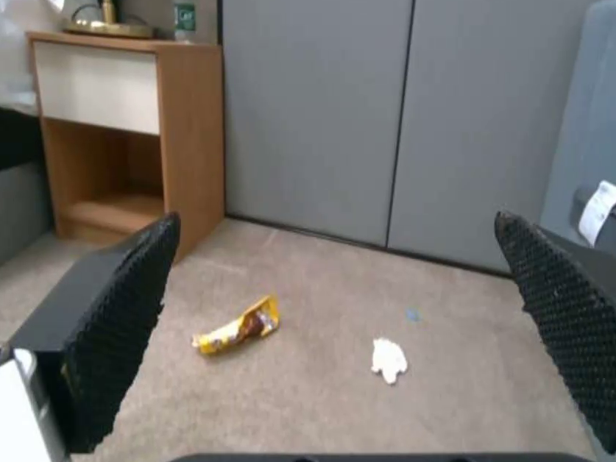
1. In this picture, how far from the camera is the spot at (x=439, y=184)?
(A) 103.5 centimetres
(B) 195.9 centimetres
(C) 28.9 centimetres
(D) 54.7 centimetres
(A) 103.5 centimetres
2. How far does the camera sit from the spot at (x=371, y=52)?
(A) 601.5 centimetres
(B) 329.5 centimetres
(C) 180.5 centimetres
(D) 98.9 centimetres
(D) 98.9 centimetres
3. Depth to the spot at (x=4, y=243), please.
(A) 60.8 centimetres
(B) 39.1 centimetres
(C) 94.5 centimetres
(C) 94.5 centimetres
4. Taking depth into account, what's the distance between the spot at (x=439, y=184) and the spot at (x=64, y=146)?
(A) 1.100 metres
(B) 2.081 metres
(A) 1.100 metres
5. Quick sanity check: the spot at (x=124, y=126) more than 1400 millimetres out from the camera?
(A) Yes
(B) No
(B) No
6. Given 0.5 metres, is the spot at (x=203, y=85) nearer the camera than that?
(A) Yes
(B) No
(B) No
